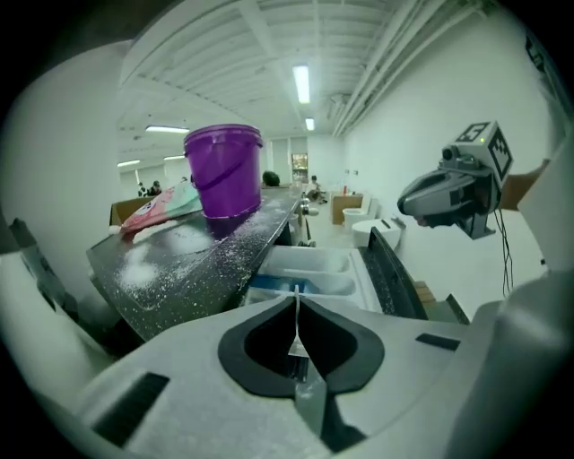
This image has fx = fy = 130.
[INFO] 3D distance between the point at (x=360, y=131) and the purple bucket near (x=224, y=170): 419 centimeters
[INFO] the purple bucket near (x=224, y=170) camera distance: 21 centimeters
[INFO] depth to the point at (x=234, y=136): 19 centimeters
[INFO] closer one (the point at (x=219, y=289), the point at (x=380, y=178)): the point at (x=219, y=289)
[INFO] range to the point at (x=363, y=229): 164 centimeters
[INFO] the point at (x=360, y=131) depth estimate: 292 centimeters
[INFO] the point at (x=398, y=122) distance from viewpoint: 134 centimeters
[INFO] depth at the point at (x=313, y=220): 329 centimeters
